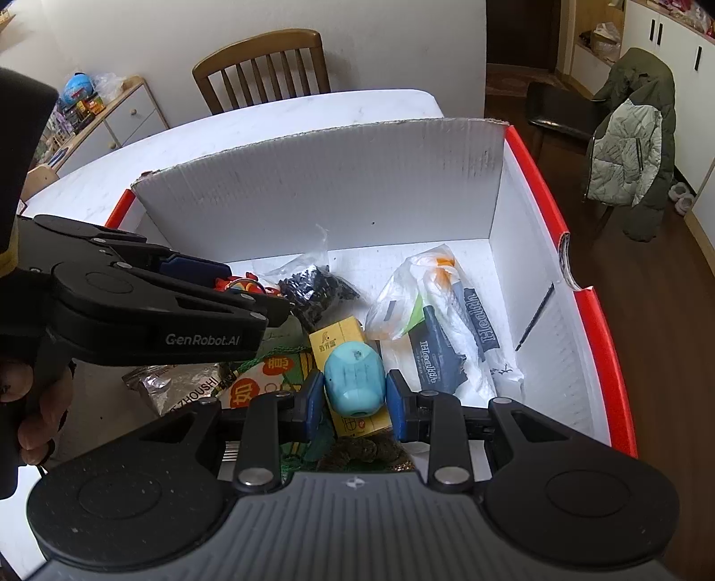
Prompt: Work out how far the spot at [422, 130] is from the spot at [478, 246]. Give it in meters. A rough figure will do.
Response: ~0.11 m

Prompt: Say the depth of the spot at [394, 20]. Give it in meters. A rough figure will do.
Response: ~0.81 m

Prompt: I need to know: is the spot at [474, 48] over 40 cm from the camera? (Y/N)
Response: Y

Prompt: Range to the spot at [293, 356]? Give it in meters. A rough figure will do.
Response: ~0.20 m

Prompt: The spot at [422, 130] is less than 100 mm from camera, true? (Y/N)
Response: N

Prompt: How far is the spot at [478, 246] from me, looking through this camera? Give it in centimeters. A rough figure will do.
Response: ~25 cm

